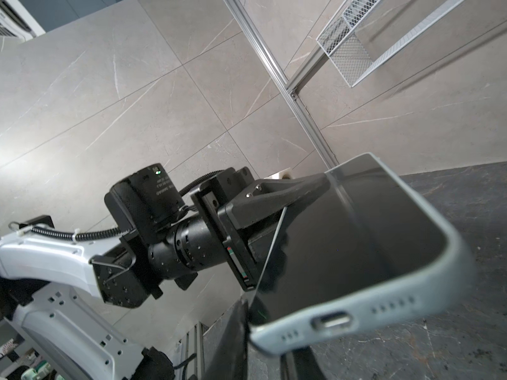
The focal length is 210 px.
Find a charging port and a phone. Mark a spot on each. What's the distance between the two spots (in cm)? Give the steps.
Charging port: at (336, 319), depth ~ 6.0 cm
Phone: at (340, 290), depth ~ 6.3 cm
Difference in the image plane ~ 0.7 cm
Depth difference = 6.3 - 6.0 = 0.3 cm
Total distance = sqrt(difference in the image plane**2 + depth difference**2) = sqrt(0.7**2 + 0.3**2) = 0.8 cm
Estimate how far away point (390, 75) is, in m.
0.52
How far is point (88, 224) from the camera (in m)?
0.62
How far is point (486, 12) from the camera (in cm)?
35.2
